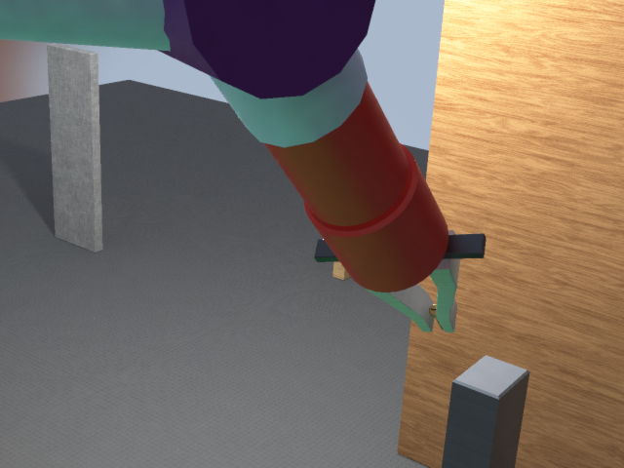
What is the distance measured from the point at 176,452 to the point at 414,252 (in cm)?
207.1

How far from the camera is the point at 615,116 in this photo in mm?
1902

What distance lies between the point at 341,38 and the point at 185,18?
0.061 metres

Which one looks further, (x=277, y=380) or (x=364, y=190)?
(x=277, y=380)

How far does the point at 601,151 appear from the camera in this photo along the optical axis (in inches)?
76.34

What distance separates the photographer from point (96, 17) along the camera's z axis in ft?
1.053

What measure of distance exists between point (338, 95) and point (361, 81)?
0.017 metres

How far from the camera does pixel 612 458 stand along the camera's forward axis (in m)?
2.106

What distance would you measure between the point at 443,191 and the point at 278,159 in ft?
5.898

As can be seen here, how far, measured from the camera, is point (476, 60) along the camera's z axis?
2052mm

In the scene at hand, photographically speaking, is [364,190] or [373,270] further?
[373,270]

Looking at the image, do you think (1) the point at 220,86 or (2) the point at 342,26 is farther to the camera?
(1) the point at 220,86

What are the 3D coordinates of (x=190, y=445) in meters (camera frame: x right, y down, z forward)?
(-0.319, 0.554, 2.463)

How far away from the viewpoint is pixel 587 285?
6.672 ft

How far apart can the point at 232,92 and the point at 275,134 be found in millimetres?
27

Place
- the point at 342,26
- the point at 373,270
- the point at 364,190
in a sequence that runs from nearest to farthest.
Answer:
the point at 342,26 → the point at 364,190 → the point at 373,270

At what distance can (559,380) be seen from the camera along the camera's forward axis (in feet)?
7.005

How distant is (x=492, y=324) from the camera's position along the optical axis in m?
2.201

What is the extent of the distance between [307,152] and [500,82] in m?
1.705

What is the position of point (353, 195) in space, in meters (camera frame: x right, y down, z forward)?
(0.019, -0.018, 0.430)

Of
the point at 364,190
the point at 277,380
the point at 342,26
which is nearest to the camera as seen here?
the point at 342,26

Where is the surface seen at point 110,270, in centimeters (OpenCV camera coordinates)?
(-74.8, 13.6, 348.7)

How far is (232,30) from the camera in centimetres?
31.8
